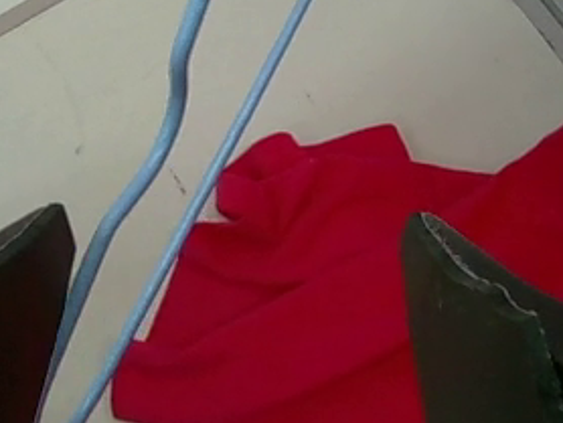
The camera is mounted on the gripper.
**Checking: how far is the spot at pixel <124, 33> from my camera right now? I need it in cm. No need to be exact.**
55 cm

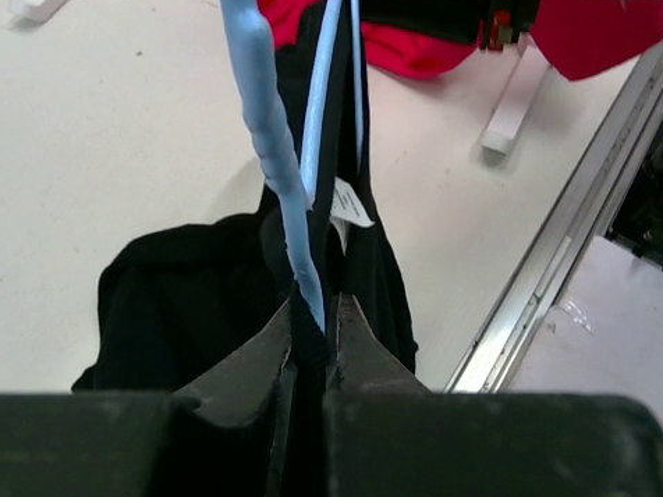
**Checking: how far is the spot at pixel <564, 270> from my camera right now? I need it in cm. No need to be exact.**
51 cm

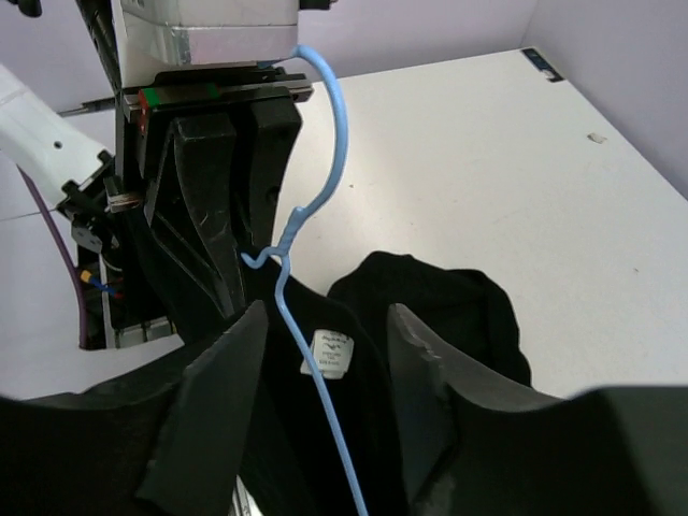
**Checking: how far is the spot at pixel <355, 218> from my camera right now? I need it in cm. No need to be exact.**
59 cm

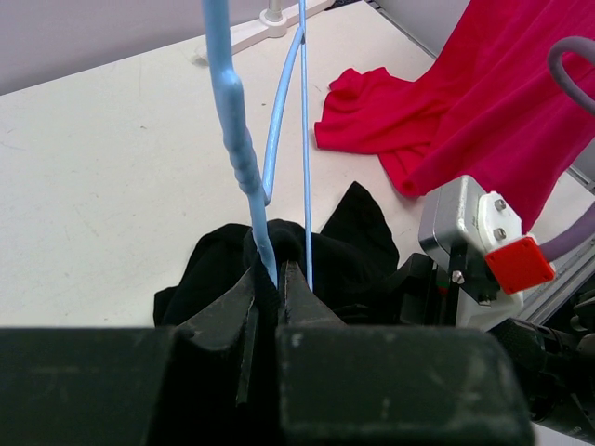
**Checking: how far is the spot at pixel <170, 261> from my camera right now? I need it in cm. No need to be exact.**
49 cm

